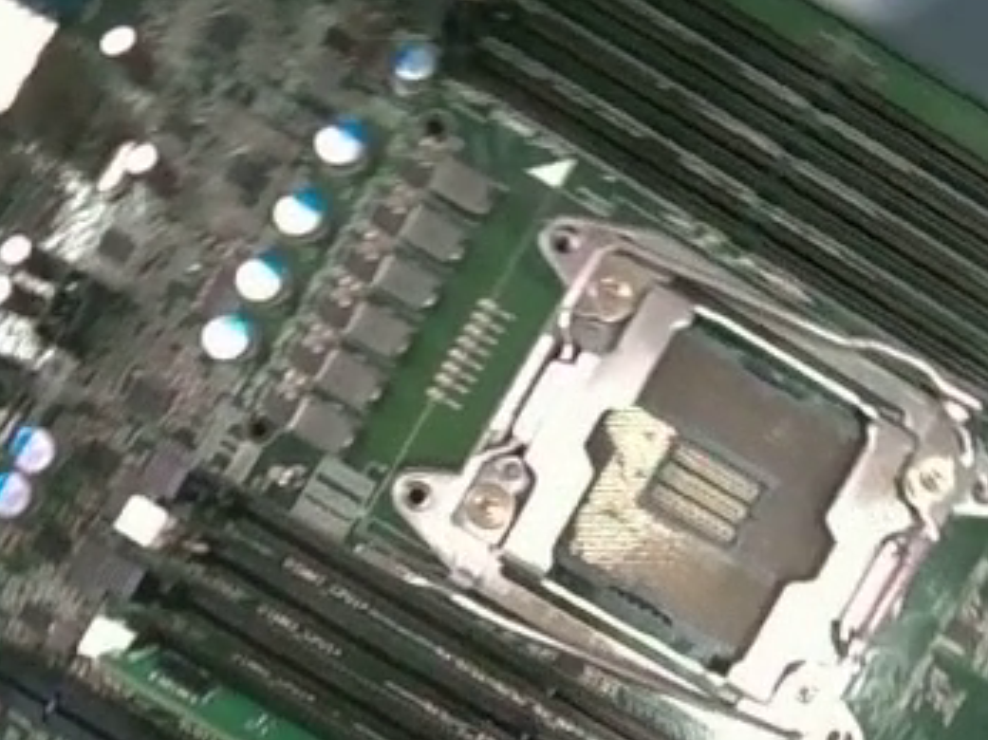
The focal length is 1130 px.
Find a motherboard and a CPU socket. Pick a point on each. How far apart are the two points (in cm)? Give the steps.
Motherboard: pixel (511, 416), depth: about 21.4 cm
CPU socket: pixel (707, 488), depth: about 21.4 cm
Offset across the image: about 4.0 cm
Depth offset = 21.4 - 21.4 = 0.0 cm
Distance = sqrt(offset across the image^2 + depth offset^2) = sqrt(4.0^2 + 0.0^2) = 4.0 cm
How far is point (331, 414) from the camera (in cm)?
20.8
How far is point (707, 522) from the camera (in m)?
0.21
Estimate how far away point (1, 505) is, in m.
0.21
